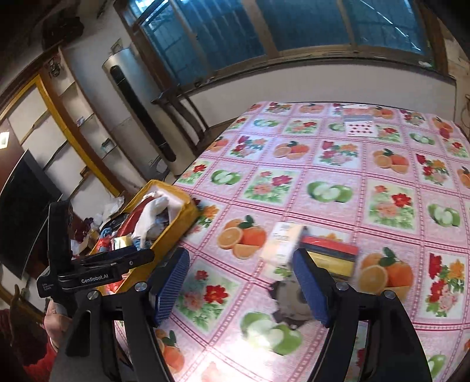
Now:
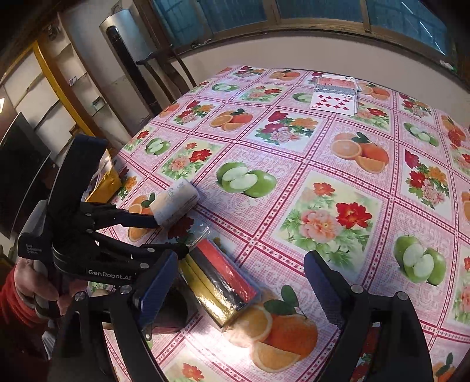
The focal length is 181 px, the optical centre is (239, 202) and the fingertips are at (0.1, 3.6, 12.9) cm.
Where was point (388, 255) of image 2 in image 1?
[426, 216]
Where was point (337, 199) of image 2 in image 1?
[390, 193]
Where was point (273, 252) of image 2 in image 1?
[370, 231]
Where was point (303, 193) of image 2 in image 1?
[371, 193]
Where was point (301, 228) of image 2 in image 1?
[379, 213]
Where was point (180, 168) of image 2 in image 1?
[267, 192]
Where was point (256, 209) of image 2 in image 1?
[349, 209]
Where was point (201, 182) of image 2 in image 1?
[297, 200]
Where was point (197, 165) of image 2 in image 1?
[285, 188]
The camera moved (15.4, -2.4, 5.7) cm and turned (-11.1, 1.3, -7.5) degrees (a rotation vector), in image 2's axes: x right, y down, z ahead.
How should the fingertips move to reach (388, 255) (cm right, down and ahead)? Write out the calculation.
In image 1: (426, 216)
Lens distortion: too large to triangulate
Depth ≈ 13.0 cm
Right of the camera ≈ 14.9 cm
Down from the camera ≈ 5.3 cm
Offset = (right, down, depth) − fingertips = (14.9, 5.3, 13.0) − (0.1, 3.6, 12.9) = (14.8, 1.7, 0.1) cm
If I closed now, would that point be between the fingertips? no
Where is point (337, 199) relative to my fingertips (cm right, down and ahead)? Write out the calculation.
In image 1: (390, 193)
Lens distortion: too large to triangulate
Depth ≈ 18.1 cm
Right of the camera ≈ 10.9 cm
Down from the camera ≈ -0.4 cm
Offset = (right, down, depth) − fingertips = (10.9, -0.4, 18.1) − (0.1, 3.6, 12.9) = (10.8, -4.0, 5.2) cm
If I closed now, would that point be between the fingertips? no
